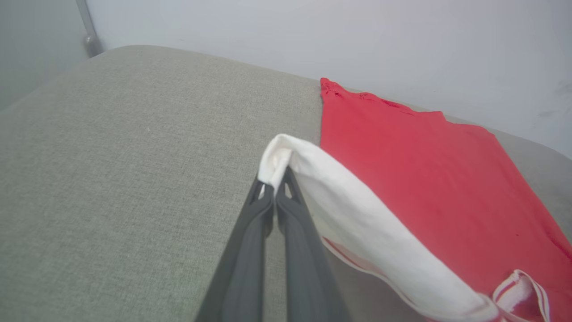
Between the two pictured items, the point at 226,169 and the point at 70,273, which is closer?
the point at 70,273

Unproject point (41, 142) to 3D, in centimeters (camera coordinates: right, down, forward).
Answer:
(-25.4, -1.1, 21.6)

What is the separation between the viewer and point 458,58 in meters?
0.56

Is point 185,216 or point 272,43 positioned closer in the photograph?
point 185,216

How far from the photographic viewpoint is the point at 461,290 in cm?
8.3

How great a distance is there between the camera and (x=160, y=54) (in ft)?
1.32

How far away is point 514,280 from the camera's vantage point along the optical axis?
0.20 metres

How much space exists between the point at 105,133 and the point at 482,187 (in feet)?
1.58

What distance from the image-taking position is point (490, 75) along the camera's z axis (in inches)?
22.59

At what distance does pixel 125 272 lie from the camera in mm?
160

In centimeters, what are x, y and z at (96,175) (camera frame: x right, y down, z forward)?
(-17.7, 2.2, 20.1)

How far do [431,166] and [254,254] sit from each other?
32.3cm

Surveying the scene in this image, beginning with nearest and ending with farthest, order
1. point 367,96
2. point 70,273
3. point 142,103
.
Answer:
point 70,273, point 142,103, point 367,96

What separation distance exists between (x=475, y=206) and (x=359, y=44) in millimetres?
469

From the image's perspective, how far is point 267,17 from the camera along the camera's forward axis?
0.55 meters

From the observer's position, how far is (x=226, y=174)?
8.93 inches

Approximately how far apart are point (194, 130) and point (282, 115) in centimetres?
12.2

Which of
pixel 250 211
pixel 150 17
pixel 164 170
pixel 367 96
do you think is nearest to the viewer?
pixel 250 211

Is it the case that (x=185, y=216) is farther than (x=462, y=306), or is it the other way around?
(x=185, y=216)

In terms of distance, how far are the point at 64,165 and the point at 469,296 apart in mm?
315

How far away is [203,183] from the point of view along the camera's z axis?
8.46 inches

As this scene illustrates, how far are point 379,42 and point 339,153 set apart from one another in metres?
0.44

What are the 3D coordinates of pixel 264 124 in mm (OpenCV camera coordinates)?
(-26, -38, 292)
